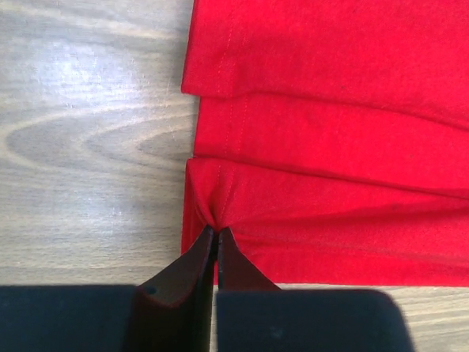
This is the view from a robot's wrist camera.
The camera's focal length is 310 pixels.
Query: Identify whether the cloth @ (330, 158) is left or right of the gripper in the image.
Result: right
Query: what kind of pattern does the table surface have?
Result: It has a wavy wood grain pattern.
Query: Would moving the gripper 0.6 inches in its pointing direction leave it still before the cloth @ (330, 158)? (Y/N)
Result: Y
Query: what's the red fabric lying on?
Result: a wooden surface
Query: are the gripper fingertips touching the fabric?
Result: Yes, the tips are pinching the fabric near its left edge.
